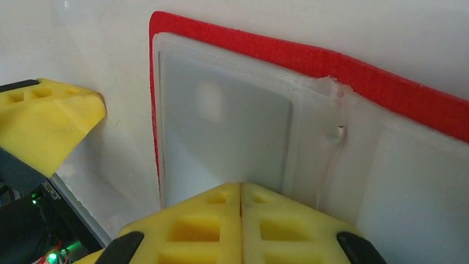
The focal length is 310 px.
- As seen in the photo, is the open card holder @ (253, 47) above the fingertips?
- Yes.
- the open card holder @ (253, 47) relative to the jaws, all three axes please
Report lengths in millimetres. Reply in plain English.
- To touch the open card holder @ (253, 47), the robot must shift its gripper 3 mm right, 43 mm up and 14 mm forward.
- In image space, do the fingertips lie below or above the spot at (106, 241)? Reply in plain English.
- The fingertips appear above the spot at (106, 241) in the picture.
